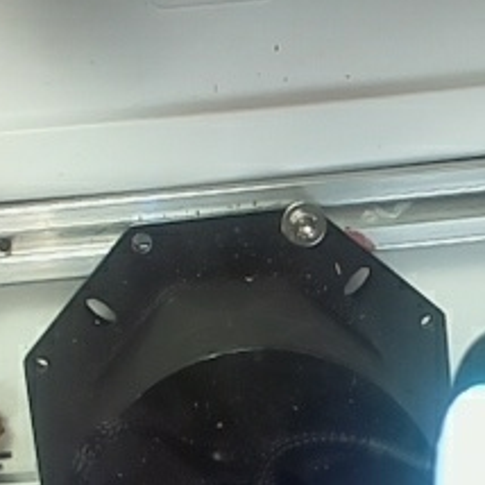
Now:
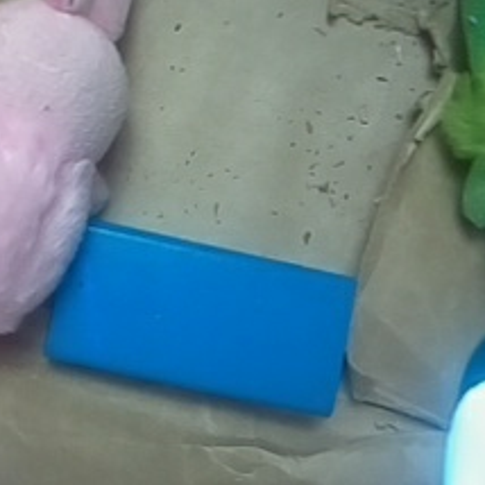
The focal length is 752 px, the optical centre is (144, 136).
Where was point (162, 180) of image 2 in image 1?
out of view
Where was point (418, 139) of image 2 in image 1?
out of view
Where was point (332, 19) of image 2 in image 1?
out of view
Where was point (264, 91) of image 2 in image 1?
out of view
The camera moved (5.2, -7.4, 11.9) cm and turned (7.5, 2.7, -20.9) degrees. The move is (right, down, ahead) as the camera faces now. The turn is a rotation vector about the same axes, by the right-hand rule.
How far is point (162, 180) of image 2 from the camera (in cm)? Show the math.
Same point in image 1: out of view, so can't triangulate
Depth ≈ 16.6 cm
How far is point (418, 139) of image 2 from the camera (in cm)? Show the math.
Same point in image 1: out of view, so can't triangulate
Depth ≈ 16.2 cm
